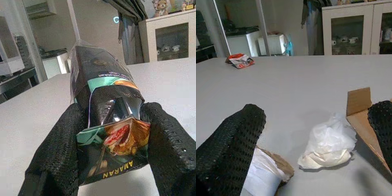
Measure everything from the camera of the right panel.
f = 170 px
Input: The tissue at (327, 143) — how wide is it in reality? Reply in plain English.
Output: For the tissue at (327, 143), the width is 4.7 centimeters.
